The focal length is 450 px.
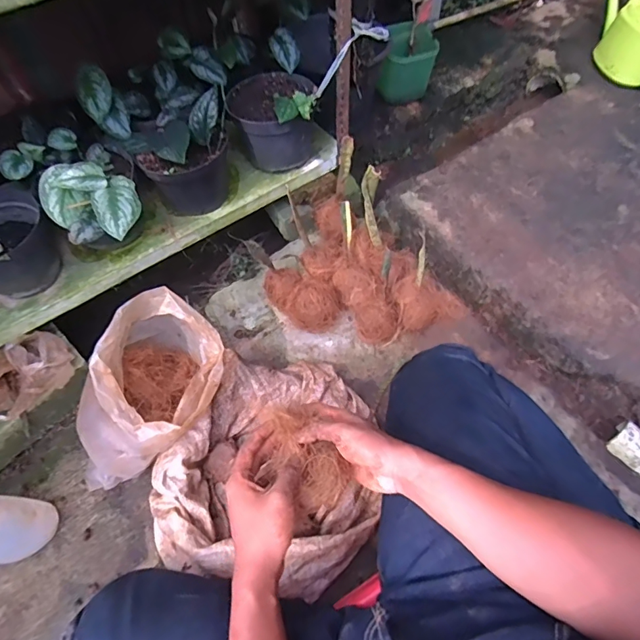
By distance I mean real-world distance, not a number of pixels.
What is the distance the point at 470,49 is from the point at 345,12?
0.876 meters

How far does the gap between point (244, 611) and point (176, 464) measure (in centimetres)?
32.6

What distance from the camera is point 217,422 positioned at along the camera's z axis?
2.501ft

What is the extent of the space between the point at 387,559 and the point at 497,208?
0.850m

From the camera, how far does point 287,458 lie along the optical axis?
0.515 meters

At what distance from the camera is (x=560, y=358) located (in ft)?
3.079

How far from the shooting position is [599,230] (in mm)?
1093

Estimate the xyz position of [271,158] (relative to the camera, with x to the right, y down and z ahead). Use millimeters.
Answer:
(-99, -326, 900)

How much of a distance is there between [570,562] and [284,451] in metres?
0.295

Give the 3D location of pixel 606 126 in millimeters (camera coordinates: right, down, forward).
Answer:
(769, -519, 1197)

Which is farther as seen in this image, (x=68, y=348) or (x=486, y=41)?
(x=486, y=41)

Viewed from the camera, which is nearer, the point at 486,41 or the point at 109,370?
the point at 109,370

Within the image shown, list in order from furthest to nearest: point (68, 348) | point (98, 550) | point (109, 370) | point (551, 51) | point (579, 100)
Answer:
point (551, 51) > point (579, 100) > point (68, 348) > point (98, 550) > point (109, 370)

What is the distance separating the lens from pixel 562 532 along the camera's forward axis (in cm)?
38.5

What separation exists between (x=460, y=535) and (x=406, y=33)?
131.8cm

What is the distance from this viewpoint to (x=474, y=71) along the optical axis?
1.389m

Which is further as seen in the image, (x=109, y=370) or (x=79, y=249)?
(x=79, y=249)

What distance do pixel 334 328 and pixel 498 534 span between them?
0.554 m

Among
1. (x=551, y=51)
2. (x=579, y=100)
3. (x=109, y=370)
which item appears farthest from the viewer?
(x=551, y=51)

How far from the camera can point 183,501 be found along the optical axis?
681mm

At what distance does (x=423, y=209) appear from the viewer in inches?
43.00

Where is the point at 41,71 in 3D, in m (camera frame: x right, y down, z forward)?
(-0.591, -0.528, 0.949)

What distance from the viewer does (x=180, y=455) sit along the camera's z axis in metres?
0.692
